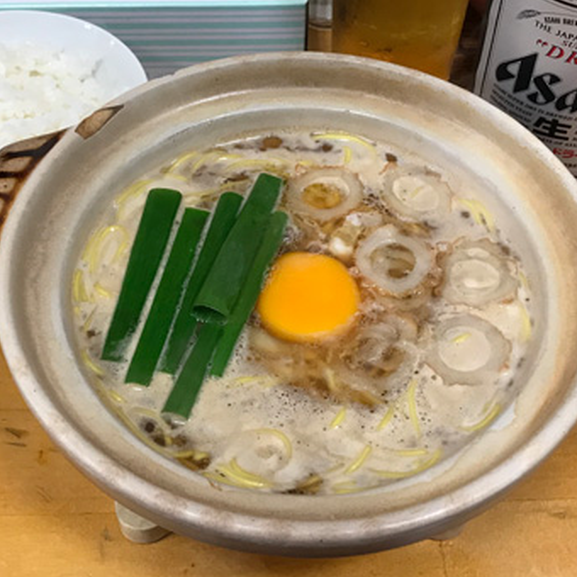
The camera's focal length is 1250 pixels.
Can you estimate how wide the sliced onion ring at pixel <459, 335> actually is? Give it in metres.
0.027

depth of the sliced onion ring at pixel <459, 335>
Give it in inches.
16.6

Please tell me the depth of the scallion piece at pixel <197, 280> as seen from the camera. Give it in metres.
0.436

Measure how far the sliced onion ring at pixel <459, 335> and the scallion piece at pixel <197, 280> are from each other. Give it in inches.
3.6

